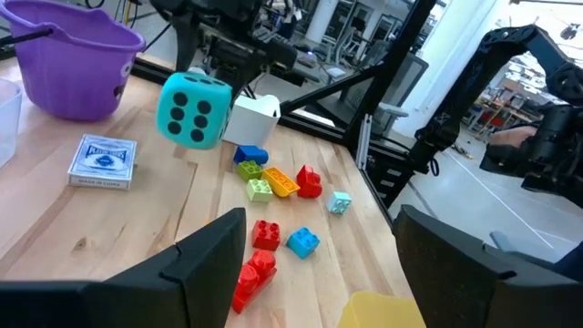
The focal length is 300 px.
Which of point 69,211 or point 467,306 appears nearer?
point 467,306

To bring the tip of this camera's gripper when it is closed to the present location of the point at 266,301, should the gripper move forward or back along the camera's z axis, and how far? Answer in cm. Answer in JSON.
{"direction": "forward", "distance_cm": 21.2}

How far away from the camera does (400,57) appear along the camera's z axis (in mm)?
719

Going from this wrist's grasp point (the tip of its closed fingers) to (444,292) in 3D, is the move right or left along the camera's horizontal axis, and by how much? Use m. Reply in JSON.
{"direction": "right", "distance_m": 0.029}

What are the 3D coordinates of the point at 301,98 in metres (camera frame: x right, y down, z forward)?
(0.019, -0.183, 0.794)

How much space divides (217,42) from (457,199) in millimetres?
3575

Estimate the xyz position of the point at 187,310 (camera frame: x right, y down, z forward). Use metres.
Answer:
(-0.022, 0.030, 0.061)

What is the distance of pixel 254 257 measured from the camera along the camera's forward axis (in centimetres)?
32.1

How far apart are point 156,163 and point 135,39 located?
20.6 cm

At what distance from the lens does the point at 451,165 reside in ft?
13.96

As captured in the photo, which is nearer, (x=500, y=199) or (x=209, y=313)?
(x=209, y=313)

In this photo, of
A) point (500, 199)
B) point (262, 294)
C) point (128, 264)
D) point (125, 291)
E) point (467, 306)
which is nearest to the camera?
point (125, 291)

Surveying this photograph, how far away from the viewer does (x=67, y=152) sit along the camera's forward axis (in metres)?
0.39

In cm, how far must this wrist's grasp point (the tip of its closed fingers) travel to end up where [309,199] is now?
42.3

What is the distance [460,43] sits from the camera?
3.37 meters

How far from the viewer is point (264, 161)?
0.54 m

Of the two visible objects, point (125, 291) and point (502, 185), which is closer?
point (125, 291)

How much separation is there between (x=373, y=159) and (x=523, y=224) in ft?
11.83

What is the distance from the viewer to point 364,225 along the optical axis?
529 mm

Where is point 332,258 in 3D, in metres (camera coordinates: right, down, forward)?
(0.056, 0.130, 0.422)

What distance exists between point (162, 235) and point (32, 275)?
0.12 meters

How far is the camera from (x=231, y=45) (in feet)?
1.25

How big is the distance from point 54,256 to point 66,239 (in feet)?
0.07

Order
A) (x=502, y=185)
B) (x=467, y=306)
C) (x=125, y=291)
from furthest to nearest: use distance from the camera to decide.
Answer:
1. (x=502, y=185)
2. (x=467, y=306)
3. (x=125, y=291)

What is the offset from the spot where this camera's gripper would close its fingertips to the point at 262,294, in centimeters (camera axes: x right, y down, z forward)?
(-4.5, 12.3, 21.7)

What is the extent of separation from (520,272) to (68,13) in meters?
0.63

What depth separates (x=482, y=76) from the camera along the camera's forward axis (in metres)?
0.72
